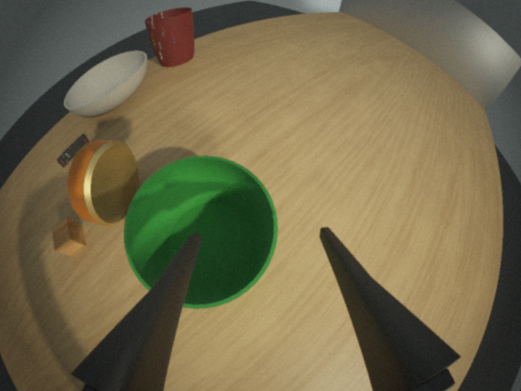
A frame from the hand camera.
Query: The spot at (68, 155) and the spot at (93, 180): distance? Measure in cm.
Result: 18.7
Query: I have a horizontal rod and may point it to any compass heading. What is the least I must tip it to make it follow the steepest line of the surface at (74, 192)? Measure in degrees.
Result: 41
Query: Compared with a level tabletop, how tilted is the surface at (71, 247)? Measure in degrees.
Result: 90
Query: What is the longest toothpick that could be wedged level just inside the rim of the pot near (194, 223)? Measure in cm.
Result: 10.6
